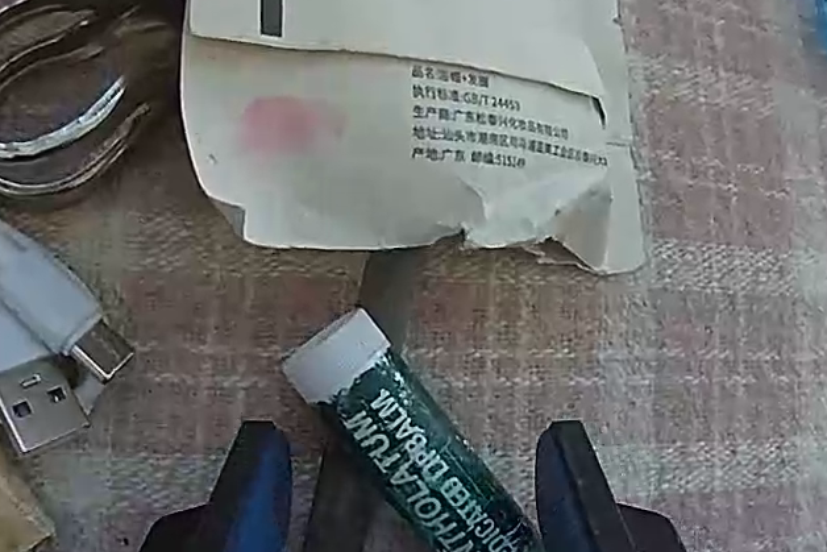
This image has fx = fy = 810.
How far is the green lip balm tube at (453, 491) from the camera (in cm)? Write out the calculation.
True size ≈ 1.5 cm
Endpoints: (409, 526), (486, 466)
Size in the image = √((486 − 409)² + (526 − 466)²) = 98 px
Distance = focal length × true size / size in the image = 810 × 1.5 / 98 = 12.4 cm
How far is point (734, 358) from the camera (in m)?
0.153
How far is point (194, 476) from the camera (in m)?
0.122
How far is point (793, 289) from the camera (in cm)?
16.1
